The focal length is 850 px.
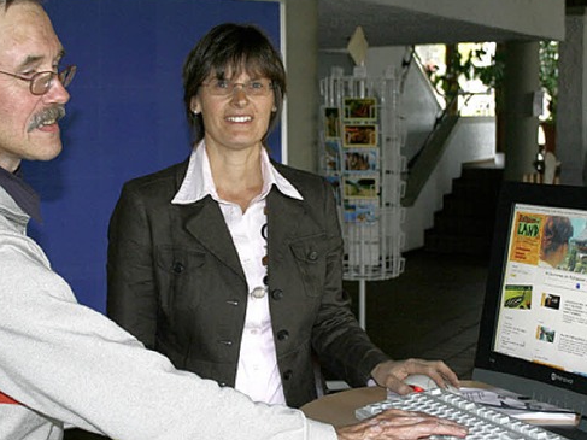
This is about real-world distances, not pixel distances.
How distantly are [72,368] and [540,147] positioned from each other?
9168 millimetres

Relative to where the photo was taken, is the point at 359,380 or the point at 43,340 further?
the point at 359,380

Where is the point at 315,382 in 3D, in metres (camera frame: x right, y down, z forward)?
(0.06, 0.44, 2.32)

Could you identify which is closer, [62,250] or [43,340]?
[43,340]

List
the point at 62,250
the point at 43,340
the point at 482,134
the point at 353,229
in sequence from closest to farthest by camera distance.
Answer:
the point at 43,340
the point at 62,250
the point at 353,229
the point at 482,134

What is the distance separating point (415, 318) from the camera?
7034mm

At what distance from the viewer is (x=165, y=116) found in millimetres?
4096

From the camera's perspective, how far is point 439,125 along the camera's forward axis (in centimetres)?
1161

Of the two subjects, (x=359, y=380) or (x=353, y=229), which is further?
(x=353, y=229)

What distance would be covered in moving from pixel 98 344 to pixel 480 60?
1169cm

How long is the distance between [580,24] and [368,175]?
5.62 metres

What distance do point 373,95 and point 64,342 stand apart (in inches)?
148

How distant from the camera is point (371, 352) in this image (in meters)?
2.13

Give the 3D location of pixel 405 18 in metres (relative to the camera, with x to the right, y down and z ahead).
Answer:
(0.76, -1.36, 5.75)

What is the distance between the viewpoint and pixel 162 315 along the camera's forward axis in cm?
225

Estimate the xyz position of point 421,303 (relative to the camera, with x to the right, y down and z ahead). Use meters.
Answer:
(1.14, 0.75, 7.63)

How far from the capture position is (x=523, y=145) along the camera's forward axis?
8.39 metres

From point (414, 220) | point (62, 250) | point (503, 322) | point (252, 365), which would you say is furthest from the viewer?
point (414, 220)

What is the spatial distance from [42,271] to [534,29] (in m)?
6.91

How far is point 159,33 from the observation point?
4.04 meters

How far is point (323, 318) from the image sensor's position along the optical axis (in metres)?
2.34

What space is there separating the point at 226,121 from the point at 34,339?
3.97ft

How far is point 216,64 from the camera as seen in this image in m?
2.30
